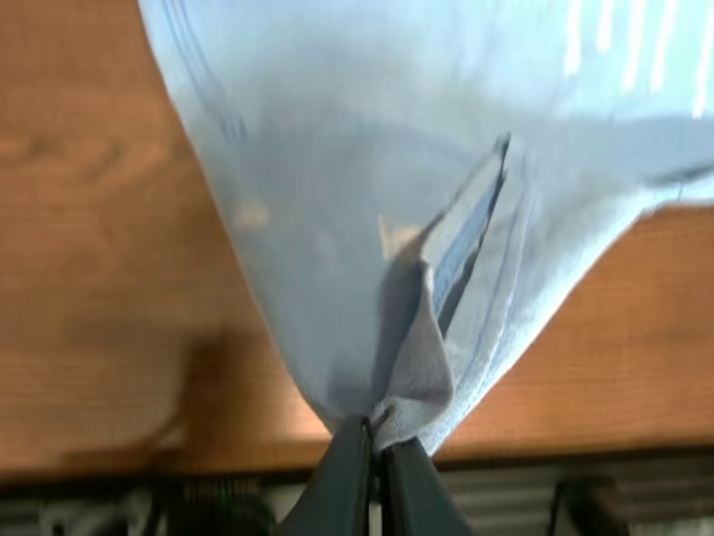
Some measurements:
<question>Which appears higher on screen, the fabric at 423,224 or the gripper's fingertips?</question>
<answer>the fabric at 423,224</answer>
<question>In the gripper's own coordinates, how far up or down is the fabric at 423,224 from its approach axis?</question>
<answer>0.034 m down</answer>
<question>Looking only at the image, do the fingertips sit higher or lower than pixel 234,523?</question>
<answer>higher</answer>
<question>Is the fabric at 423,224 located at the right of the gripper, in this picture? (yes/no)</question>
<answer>yes</answer>
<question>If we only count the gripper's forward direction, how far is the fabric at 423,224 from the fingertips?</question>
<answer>0.210 m</answer>
